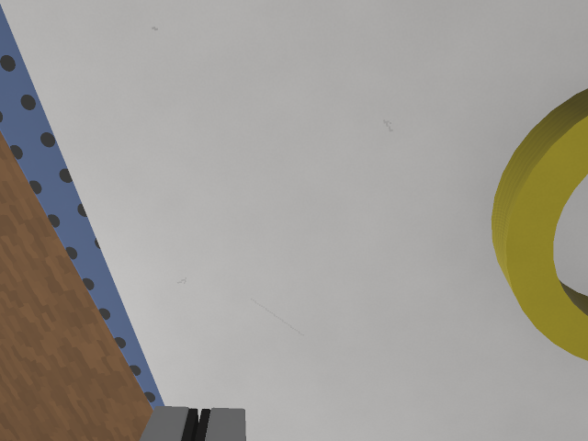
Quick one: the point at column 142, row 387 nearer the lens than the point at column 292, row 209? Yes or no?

no

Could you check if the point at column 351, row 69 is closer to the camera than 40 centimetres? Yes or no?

yes

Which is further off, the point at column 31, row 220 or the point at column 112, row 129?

the point at column 31, row 220

